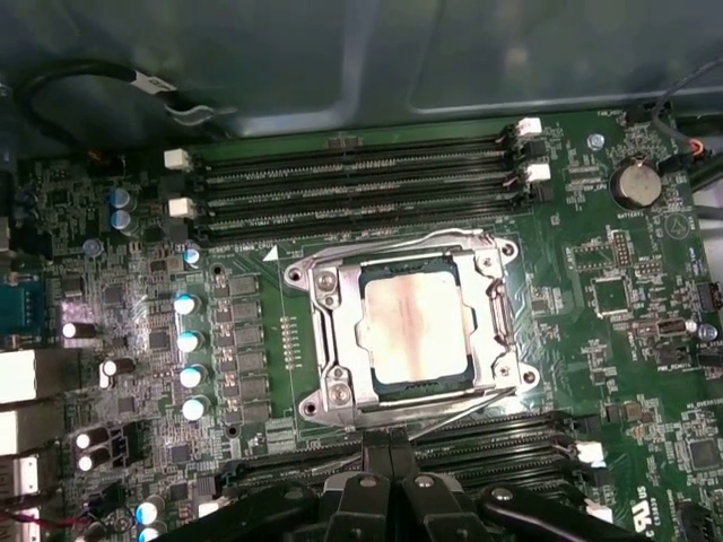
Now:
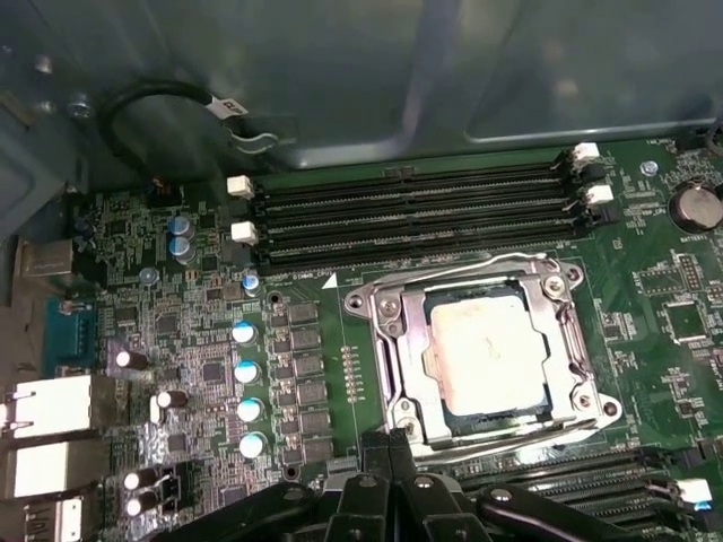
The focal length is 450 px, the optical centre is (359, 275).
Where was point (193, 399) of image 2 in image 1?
[141, 365]
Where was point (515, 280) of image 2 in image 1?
[450, 256]
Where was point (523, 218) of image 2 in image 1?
[464, 193]
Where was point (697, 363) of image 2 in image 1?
[616, 335]
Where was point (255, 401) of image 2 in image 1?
[197, 368]
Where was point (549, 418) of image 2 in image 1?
[471, 386]
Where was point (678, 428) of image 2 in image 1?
[590, 394]
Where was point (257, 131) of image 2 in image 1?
[194, 102]
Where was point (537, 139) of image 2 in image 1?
[484, 110]
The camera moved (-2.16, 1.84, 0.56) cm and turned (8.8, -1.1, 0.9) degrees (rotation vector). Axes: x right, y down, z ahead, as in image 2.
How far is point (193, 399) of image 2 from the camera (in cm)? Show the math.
Same point in image 1: (141, 365)
Lens distortion: small
Corrected for the turn = (141, 365) rotated by (-8.8, 1.1, -0.9) degrees = (144, 442)
Shift in x = 144 - 193 = -49 px
Pixels from centre = 144 - 359 = -215 px
Depth = (focal length · move right - pixels from centre · move ahead) / shift = (450 · (-2.16) - (-215) · 0.56) / (-49) = (-972 - (-120.4)) / (-49) = -851.6 / (-49) = 17.4 cm
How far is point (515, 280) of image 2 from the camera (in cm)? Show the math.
Same point in image 1: (450, 256)
Lens distortion: small
Corrected for the turn = (450, 256) rotated by (-8.8, 1.1, -0.9) degrees = (460, 324)
Shift in x = 460 - 515 = -55 px
Pixels from centre = 460 - 359 = 101 px
Depth = (focal length · move right - pixels from centre · move ahead) / shift = (450 · (-2.16) - 101 · 0.56) / (-55) = (-972 - 56.56) / (-55) = -1028.56 / (-55) = 18.7 cm
